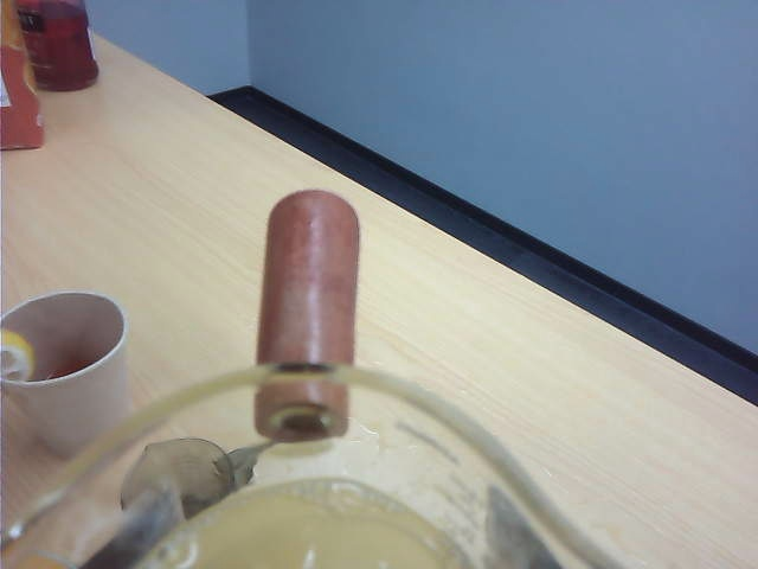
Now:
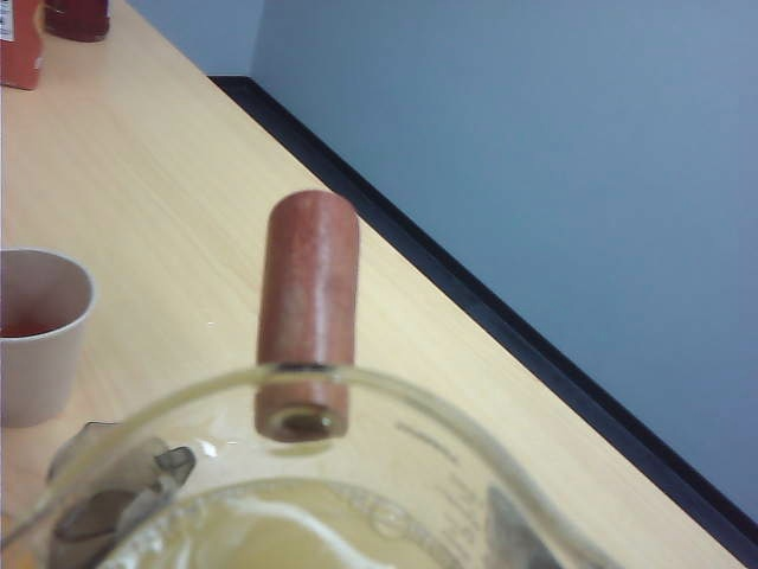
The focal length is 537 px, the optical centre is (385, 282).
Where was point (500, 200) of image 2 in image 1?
[523, 146]
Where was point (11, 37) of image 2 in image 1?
[7, 102]
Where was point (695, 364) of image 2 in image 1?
out of view
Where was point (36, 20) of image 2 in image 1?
[26, 80]
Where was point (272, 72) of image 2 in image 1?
[271, 77]
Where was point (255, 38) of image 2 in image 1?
[247, 48]
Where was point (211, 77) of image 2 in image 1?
[210, 95]
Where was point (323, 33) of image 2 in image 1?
[310, 25]
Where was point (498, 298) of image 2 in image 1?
[542, 245]
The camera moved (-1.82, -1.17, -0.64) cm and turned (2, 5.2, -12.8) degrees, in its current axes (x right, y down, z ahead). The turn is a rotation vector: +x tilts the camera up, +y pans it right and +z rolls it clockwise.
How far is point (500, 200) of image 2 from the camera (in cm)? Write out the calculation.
In image 1: (523, 146)
Lens distortion: small
Without the rotation = (523, 146) rotated by (-2, -5.2, 12.8) degrees = (495, 196)
Parallax in x = 495 - 500 = -5 px, too small to triangulate
Estimated depth ~ 171.9 cm
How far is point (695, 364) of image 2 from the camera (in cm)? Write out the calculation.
In image 1: out of view, so can't triangulate
Estimated depth ~ 143.9 cm
